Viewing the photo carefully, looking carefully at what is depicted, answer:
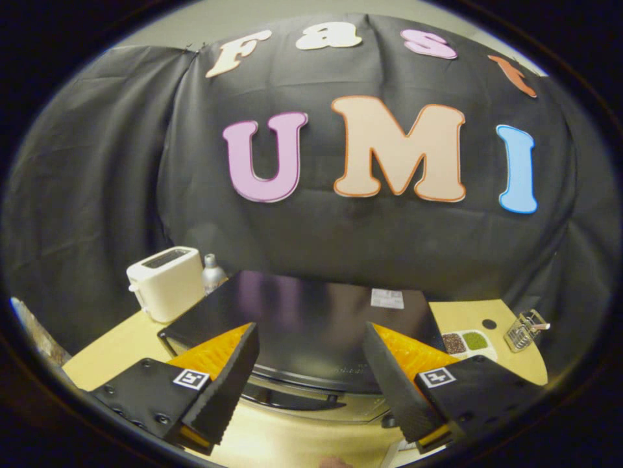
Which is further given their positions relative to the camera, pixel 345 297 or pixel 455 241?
pixel 455 241

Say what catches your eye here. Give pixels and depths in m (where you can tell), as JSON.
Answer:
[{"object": "white toaster", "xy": [165, 283], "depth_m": 0.418}, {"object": "black toaster oven", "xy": [298, 325], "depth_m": 0.230}, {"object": "desk", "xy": [110, 354]}, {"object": "seasoning tray", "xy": [464, 342], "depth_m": 0.327}]

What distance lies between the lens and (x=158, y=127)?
60.7 centimetres

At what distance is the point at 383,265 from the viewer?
0.585m

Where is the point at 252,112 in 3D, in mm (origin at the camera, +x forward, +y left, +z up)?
(563, 193, 450)

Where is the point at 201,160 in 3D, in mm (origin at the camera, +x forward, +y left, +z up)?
(661, 401, 312)

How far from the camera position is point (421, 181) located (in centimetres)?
48.5

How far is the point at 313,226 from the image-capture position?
2.020 feet

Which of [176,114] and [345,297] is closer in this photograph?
[345,297]

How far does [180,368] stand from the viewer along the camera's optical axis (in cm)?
6.3

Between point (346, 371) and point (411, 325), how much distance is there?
4.39 inches

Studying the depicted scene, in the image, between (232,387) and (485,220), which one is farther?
(485,220)

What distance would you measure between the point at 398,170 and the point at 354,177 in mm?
119

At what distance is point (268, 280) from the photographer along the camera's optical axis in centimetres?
34.4

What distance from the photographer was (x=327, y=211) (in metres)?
0.590

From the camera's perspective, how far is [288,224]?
0.638m

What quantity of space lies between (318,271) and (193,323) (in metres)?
0.473

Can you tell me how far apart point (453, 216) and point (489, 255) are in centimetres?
19.6
